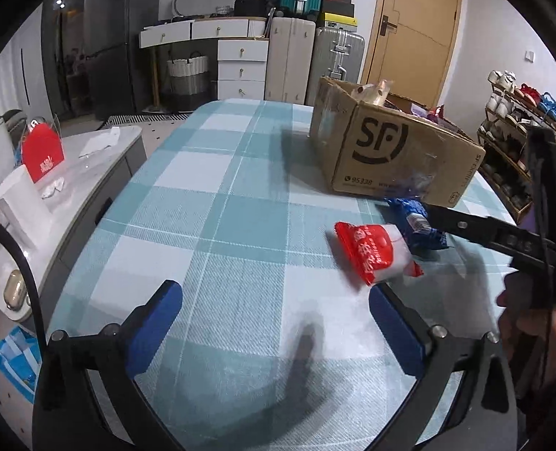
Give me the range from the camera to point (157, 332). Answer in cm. approximately 7.9 cm
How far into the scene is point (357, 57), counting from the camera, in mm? approximately 1215 mm
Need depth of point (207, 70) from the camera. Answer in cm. approximately 146.6 cm
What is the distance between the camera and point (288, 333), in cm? approximately 14.9 cm
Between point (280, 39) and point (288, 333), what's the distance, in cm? approximately 174.8 cm
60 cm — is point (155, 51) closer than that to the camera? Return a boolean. false
